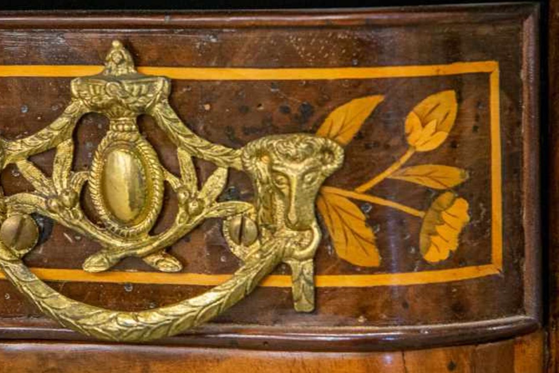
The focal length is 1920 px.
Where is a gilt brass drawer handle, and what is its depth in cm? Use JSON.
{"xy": [126, 201], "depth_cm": 55.7}
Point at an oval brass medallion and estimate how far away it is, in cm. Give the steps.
Location: (126, 183)
Opposite edges: (121, 130), (131, 237)
Size in pixels = √((131 − 121)² + (237 − 130)²) = 107 px
True size ≈ 3.1 cm
Distance from the camera = focal length × true size ÷ size in pixels = 1920 × 3.1 ÷ 107 = 55.6 cm
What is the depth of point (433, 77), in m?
0.540
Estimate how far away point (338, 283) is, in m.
0.557
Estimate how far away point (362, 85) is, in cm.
54.1
